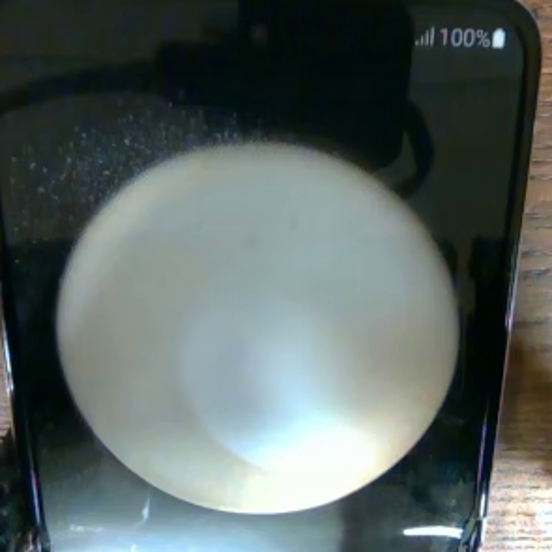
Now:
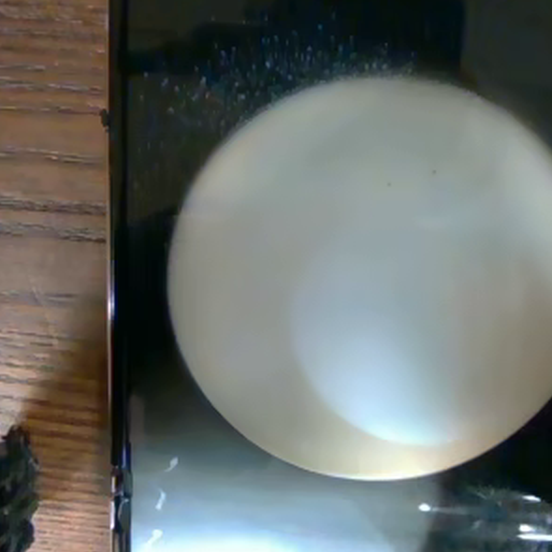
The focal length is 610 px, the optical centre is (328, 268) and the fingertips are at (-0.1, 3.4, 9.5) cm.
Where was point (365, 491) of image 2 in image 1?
[274, 523]
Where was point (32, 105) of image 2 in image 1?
out of view
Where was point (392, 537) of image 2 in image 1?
out of view
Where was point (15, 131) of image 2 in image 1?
out of view
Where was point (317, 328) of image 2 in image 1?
[205, 378]
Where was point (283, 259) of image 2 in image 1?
[164, 317]
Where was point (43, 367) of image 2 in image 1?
out of view
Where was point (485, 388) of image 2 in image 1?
[374, 419]
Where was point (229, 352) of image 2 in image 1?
[126, 406]
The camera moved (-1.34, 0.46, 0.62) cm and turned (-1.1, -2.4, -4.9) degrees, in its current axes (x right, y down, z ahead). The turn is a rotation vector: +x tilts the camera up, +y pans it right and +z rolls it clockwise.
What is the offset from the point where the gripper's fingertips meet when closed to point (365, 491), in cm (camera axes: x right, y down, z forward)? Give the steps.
In image 1: (274, 523)
Lens distortion: small
Corrected for the turn = (274, 523) rotated by (1.1, 2.4, 4.9) degrees = (279, 504)
Parallax in x = 279 - 365 = -86 px
Pixels from centre = 279 - 328 = -49 px
Depth = (focal length * move right - pixels from centre * move ahead) / parallax = (610 * (-1.34) - (-49) * 0.62) / (-86) = (-817.4 - (-30.38)) / (-86) = -787.02 / (-86) = 9.2 cm
Right of the camera = (x - centre x) * depth / focal length = (365 - 328) * 9.2 / 610 = 0.6 cm
Down from the camera = (y - centre y) * depth / focal length = (491 - 268) * 9.2 / 610 = 3.4 cm
Offset = (right, down, depth) - fingertips = (0.6, 3.4, 9.2) - (-0.1, 3.4, 9.5) = (0.7, 0.0, -0.3) cm
Would closing now pinch that exact spot? yes
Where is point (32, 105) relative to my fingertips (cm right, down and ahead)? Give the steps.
In image 1: out of view, so can't triangulate
Depth ~ 8.2 cm
Right of the camera = (x - centre x) * depth / focal length = (32 - 328) * 8.2 / 610 = -4.0 cm
Down from the camera = (y - centre y) * depth / focal length = (105 - 268) * 8.2 / 610 = -2.2 cm
Offset = (right, down, depth) - fingertips = (-4.0, -2.2, 8.2) - (-0.1, 3.4, 9.5) = (-3.9, -5.6, -1.3) cm
Would closing now pinch that exact spot? no
